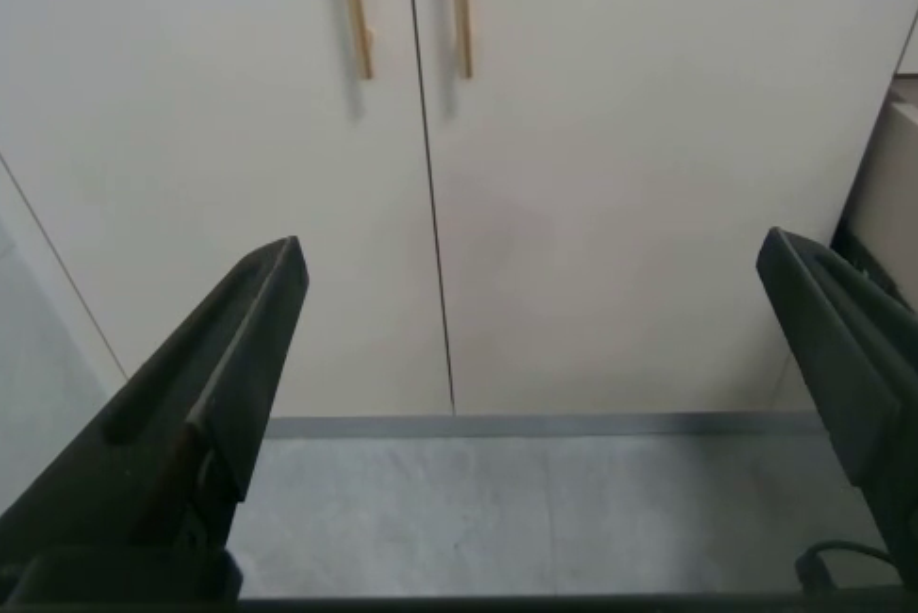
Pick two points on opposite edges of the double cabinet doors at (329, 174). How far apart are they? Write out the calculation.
Physical size ≈ 78.0 cm
Endpoints: (14, 174), (854, 174)
Apparent size = 854 - 14 = 840 px
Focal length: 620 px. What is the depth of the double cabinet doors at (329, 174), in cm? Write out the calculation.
Distance from the camera = focal length * physical size / apparent size = 620 * 78.0 / 840 = 57.6 cm
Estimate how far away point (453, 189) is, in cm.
57.5
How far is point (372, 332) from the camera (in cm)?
68.3
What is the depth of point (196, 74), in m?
0.51
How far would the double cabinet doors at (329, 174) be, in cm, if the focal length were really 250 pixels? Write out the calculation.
Distance from the camera = focal length * physical size / apparent size = 250 * 78.0 / 840 = 23.2 cm
